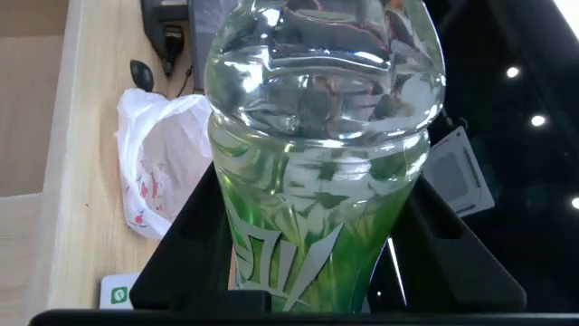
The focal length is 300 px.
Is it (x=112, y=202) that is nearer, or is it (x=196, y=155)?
(x=112, y=202)

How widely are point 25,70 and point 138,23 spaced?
1.812ft

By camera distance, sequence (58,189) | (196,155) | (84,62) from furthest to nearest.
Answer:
(196,155), (84,62), (58,189)

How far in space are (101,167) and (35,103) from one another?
31.35 inches

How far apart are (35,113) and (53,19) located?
1.029 feet

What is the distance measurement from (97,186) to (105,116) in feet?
0.380

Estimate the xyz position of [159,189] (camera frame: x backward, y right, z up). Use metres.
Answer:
(-0.730, -0.318, -0.064)

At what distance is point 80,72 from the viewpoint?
1.275 ft

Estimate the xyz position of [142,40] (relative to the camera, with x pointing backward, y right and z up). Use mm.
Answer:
(-772, -384, 326)

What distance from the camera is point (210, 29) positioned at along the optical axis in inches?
35.31

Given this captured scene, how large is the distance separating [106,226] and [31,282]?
0.478 ft

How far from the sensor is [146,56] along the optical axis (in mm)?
785

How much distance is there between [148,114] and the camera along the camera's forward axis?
1.713 feet

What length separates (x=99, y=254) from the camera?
15.80 inches

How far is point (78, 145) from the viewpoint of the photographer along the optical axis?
362mm

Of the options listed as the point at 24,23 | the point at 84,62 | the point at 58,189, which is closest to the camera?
the point at 58,189

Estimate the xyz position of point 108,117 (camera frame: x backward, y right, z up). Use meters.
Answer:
(-0.461, -0.283, 0.073)

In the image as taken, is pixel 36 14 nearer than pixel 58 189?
No

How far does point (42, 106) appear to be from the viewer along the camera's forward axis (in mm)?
955

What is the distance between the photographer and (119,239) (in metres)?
0.471

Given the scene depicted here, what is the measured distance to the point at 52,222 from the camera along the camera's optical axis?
308 millimetres

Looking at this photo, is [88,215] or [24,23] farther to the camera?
[24,23]

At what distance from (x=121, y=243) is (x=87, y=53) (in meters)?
0.293
